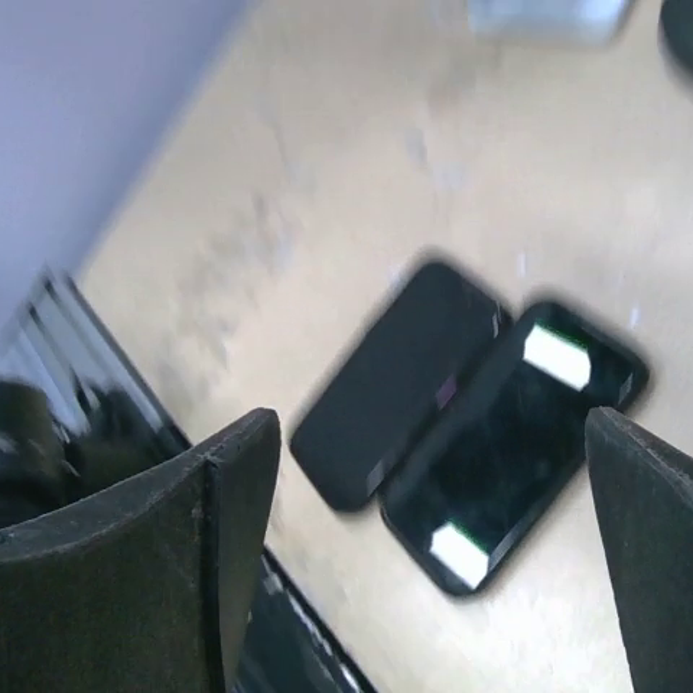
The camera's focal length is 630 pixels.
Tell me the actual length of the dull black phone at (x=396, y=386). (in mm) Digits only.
149
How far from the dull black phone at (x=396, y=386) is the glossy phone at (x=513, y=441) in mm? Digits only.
78
